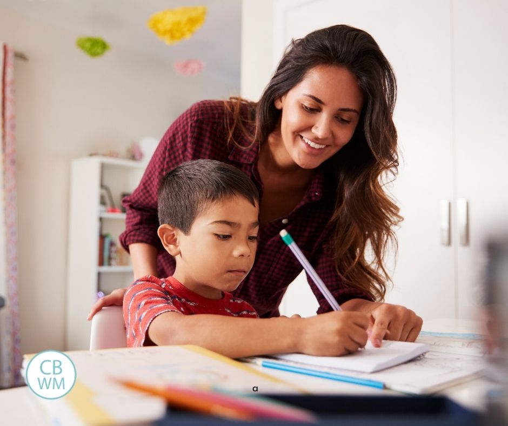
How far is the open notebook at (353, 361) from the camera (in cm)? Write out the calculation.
Edges: (293, 362), (426, 345)
True size parallel to the image plane ≈ 17.2 cm
Apparent size = √((426 - 293)² + (362 - 345)²) = 134 px
Focal length ≈ 510 px
Distance from the camera = focal length · true size / apparent size = 510 · 17.2 / 134 = 65.5 cm
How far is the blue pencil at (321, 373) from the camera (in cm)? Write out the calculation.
Edges: (257, 361), (385, 386)
True size parallel to the image plane ≈ 14.9 cm
Apparent size = √((385 - 257)² + (386 - 361)²) = 130 px
Distance from the camera = focal length · true size / apparent size = 510 · 14.9 / 130 = 58.5 cm
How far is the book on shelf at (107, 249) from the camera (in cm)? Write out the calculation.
Edges: (107, 234), (105, 265)
True size parallel to the image plane ≈ 26.2 cm
Apparent size = √((107 - 105)² + (265 - 234)²) = 31 px
Distance from the camera = focal length · true size / apparent size = 510 · 26.2 / 31 = 431.0 cm
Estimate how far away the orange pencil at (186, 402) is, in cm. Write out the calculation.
Edges: (119, 381), (254, 418)
True size parallel to the image plane ≈ 7.9 cm
Apparent size = √((254 - 119)² + (418 - 381)²) = 140 px
Distance from the camera = focal length · true size / apparent size = 510 · 7.9 / 140 = 28.8 cm
